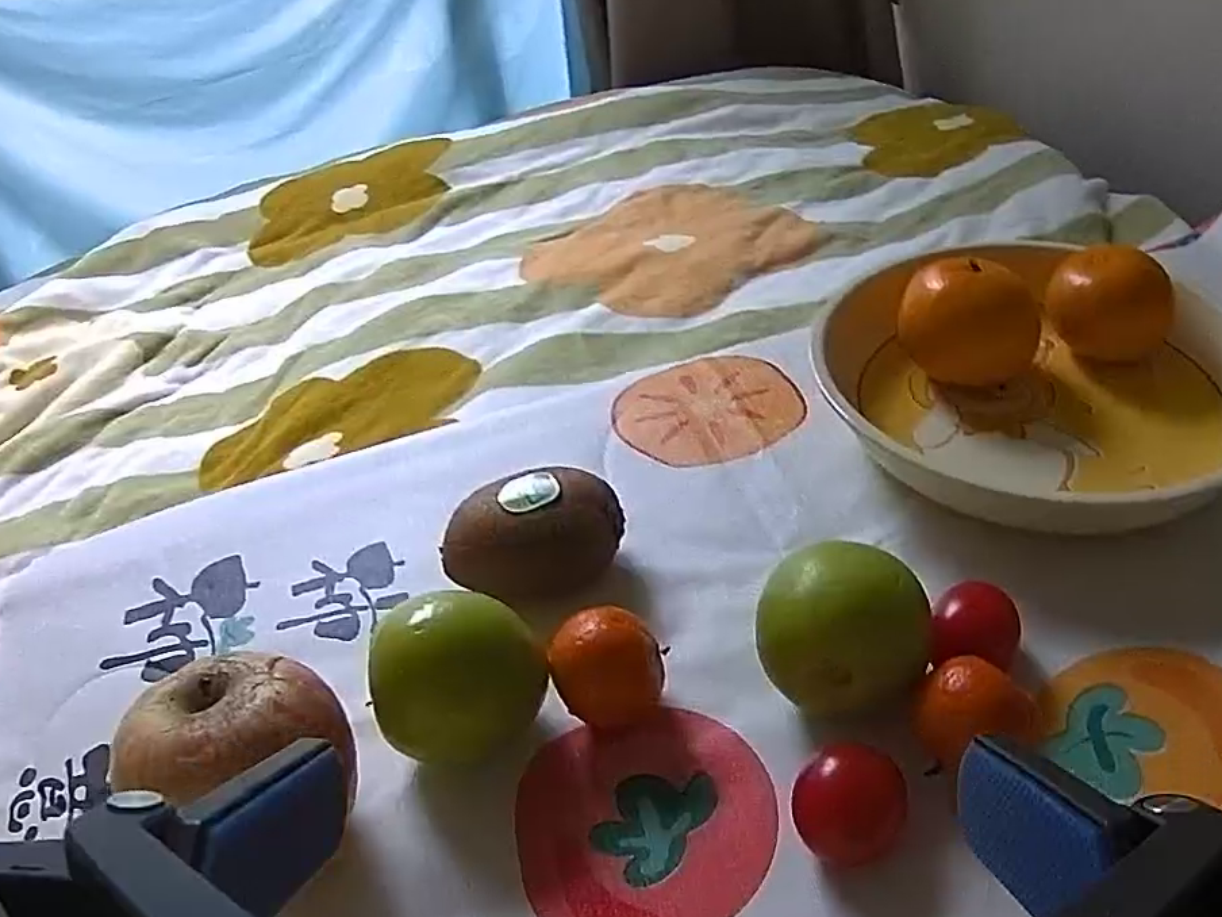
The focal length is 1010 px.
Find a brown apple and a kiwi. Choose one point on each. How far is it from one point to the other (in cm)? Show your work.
Brown apple: at (199, 726), depth ≈ 24.4 cm
Kiwi: at (537, 530), depth ≈ 33.8 cm
Difference across the image ≈ 9.6 cm
Depth difference = 33.8 - 24.4 = 9.4 cm
Distance = sqrt(difference across the image^2 + depth difference^2) = sqrt(9.6^2 + 9.4^2) = 13.4 cm
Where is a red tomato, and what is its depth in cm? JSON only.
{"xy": [642, 831], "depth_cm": 27.8}
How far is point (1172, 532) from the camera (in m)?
0.336
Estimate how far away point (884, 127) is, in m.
1.163
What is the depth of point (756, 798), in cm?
28.1
